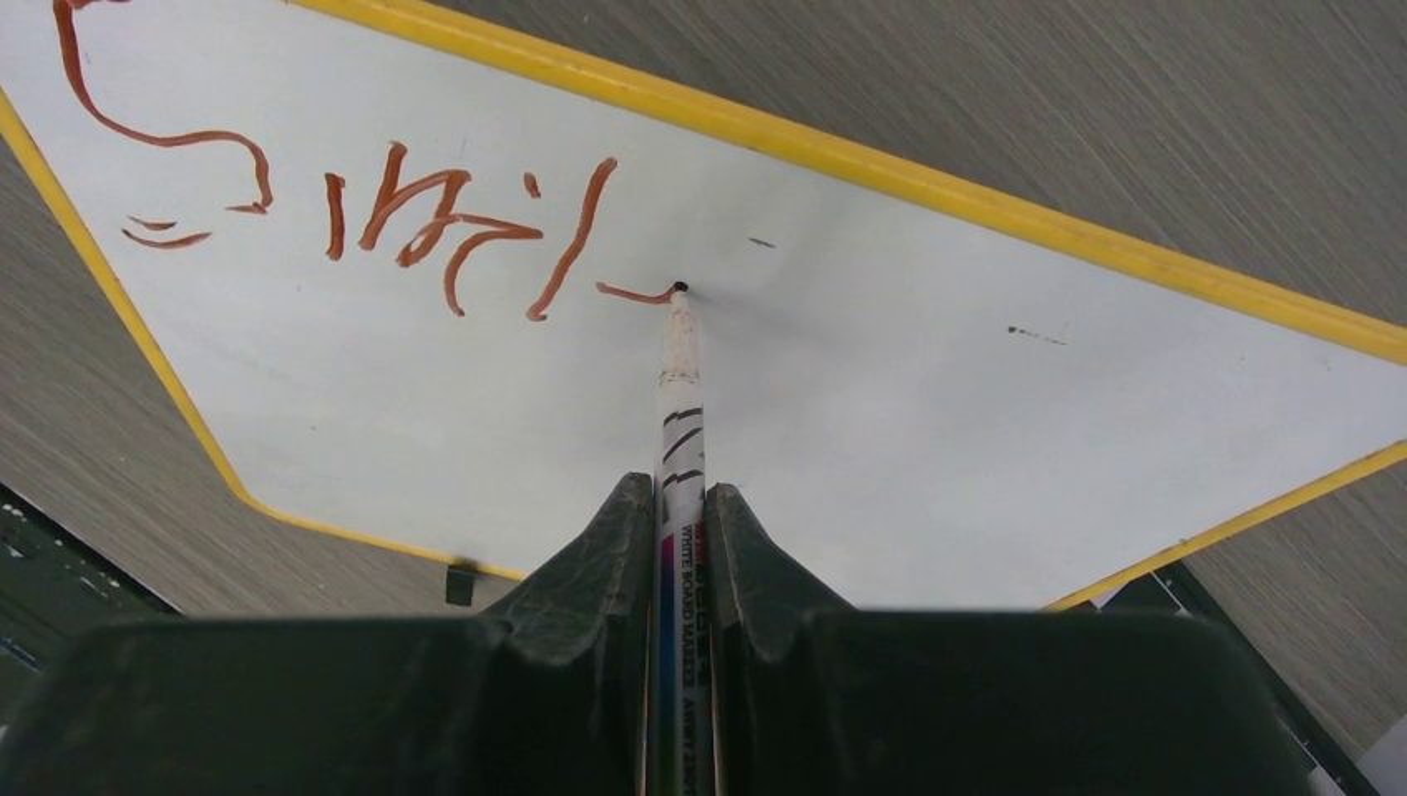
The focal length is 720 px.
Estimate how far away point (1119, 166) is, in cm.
37.7
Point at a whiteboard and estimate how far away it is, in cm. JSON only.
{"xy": [999, 415], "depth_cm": 19.6}
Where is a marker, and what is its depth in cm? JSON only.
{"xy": [681, 667], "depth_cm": 10.7}
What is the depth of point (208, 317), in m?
0.221
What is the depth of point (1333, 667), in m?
0.435
